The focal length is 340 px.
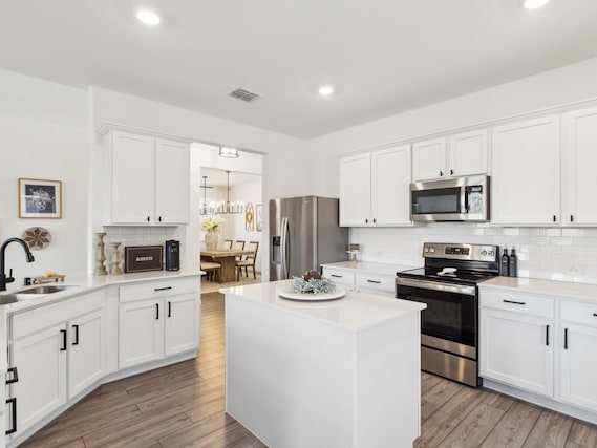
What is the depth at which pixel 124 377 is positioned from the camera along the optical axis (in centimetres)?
321

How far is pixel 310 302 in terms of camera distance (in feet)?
6.90

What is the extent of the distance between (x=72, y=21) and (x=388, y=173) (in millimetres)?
3097

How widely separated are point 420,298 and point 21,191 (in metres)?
5.03

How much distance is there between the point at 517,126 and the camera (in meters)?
2.89

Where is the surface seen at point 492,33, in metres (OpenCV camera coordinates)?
(1.35, -1.33, 2.34)

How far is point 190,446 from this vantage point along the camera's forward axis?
2202 millimetres

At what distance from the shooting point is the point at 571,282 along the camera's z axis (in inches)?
110

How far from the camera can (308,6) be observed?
2.14 meters

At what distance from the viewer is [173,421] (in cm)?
249

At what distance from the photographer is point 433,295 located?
309cm

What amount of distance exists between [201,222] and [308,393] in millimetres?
7712

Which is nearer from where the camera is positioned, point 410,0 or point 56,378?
point 410,0

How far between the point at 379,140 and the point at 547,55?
200 cm

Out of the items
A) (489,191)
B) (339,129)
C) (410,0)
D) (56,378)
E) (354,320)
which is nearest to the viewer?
(354,320)

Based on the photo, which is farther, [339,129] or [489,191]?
[339,129]

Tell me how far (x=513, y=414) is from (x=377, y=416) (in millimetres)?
1438

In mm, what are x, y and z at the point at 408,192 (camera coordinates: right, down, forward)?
(1220, -347, 3748)

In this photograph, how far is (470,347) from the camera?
2878mm

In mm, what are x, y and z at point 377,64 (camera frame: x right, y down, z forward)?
(661, -1335, 2849)

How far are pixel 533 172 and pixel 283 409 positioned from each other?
2.68m

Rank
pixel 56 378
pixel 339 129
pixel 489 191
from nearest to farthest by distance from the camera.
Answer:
pixel 56 378 → pixel 489 191 → pixel 339 129

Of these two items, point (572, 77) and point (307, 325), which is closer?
point (307, 325)
